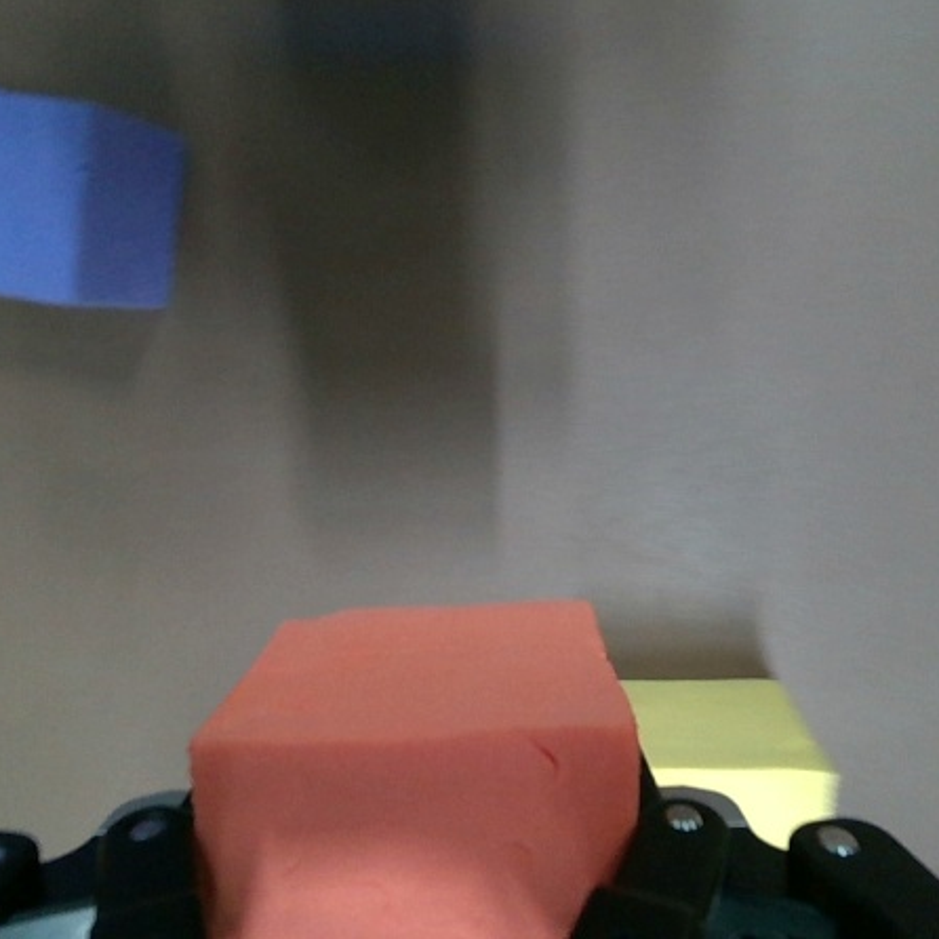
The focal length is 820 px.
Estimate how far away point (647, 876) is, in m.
0.096
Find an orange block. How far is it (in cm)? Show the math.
Location: (413, 771)
Edge pixels: (194, 787), (638, 765)
Apparent size = √((638 − 194)² + (787 − 765)²) = 445 px
Actual size ≈ 5.9 cm
Distance = focal length × actual size / apparent size = 820 × 5.9 / 445 = 10.9 cm
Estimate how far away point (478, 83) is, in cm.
27.0
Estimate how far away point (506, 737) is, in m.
0.108
